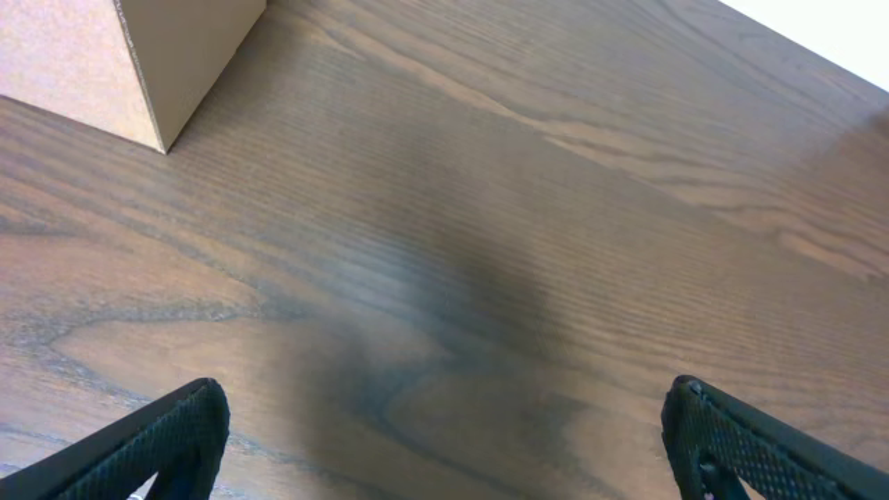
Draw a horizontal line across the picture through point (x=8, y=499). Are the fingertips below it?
No.
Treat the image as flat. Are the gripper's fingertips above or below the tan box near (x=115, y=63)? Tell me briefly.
The gripper's fingertips appear below the tan box near (x=115, y=63) in the image.
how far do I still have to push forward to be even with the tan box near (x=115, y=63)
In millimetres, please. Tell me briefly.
125 millimetres or so.
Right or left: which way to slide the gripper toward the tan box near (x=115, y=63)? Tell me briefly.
The tan box near (x=115, y=63)? left.
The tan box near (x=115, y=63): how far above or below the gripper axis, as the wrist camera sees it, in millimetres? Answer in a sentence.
Move 64 millimetres up.
